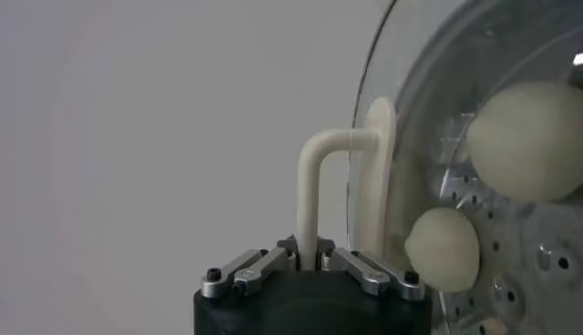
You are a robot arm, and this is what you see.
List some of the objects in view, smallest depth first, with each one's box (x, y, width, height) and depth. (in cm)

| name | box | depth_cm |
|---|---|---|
| white round bun | [466, 82, 117, 120] | 17.2 |
| white round bun | [405, 208, 74, 85] | 26.0 |

